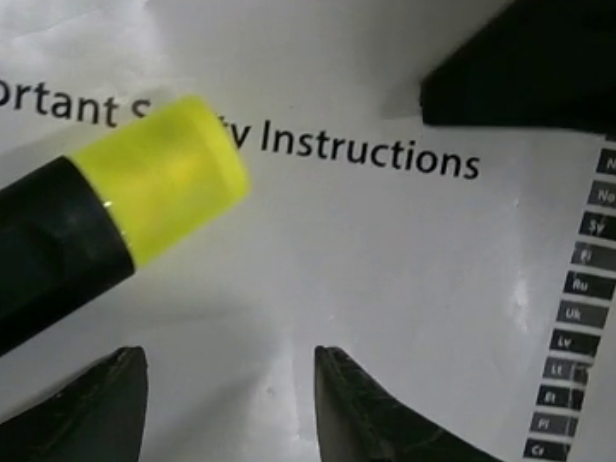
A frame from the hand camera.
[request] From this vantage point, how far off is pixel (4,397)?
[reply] 132 millimeters
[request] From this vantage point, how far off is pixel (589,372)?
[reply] 245 millimeters
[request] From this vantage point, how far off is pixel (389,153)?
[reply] 190 millimeters
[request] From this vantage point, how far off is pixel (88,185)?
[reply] 126 millimeters
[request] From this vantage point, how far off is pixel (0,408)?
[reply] 131 millimeters
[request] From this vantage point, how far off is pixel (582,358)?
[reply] 243 millimeters
